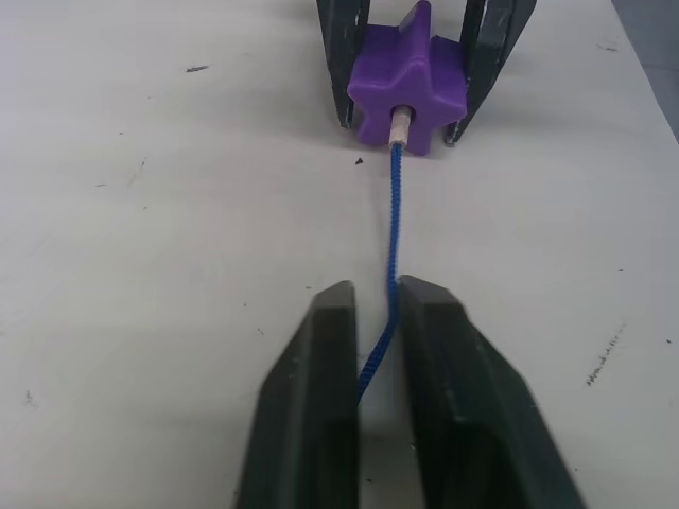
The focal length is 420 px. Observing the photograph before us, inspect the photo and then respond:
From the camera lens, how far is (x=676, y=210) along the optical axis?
0.117 meters

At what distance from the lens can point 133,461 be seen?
79 millimetres

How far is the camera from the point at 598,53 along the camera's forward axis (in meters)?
0.159

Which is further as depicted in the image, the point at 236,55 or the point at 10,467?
the point at 236,55

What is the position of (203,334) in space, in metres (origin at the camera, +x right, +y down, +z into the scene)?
(-0.031, 0.018, 0.093)

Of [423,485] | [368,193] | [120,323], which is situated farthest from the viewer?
[368,193]

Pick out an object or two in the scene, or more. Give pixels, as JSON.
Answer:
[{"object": "dark-blue lace", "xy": [392, 249]}]

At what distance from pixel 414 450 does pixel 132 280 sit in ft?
0.244

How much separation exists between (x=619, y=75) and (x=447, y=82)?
0.286ft

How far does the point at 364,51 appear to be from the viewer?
0.114m

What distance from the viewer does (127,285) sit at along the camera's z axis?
0.325ft

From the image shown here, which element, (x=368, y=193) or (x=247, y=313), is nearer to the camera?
(x=247, y=313)

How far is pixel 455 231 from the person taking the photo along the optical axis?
0.362ft

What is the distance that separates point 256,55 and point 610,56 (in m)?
0.135

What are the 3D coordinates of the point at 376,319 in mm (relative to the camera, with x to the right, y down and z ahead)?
(8, 15, 95)

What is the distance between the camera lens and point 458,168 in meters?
0.123

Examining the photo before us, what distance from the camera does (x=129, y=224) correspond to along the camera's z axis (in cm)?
10.9

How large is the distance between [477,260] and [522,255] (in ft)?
0.040
